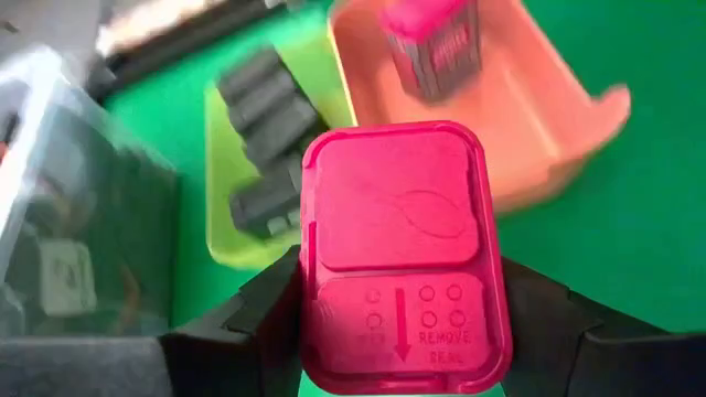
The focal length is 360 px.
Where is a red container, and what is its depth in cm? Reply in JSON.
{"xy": [405, 323], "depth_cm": 8.0}
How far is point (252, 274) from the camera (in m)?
0.311
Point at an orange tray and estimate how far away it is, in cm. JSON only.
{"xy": [541, 125], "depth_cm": 27.2}
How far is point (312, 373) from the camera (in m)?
0.080
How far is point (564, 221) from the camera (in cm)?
24.4
